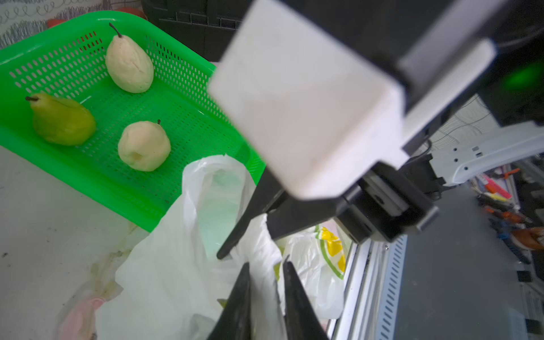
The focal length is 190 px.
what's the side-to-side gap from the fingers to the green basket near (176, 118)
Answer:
Left 18.5 centimetres
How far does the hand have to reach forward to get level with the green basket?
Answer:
32.4 centimetres
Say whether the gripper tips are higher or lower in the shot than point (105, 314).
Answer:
Higher
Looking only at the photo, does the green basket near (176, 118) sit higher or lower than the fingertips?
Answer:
Higher
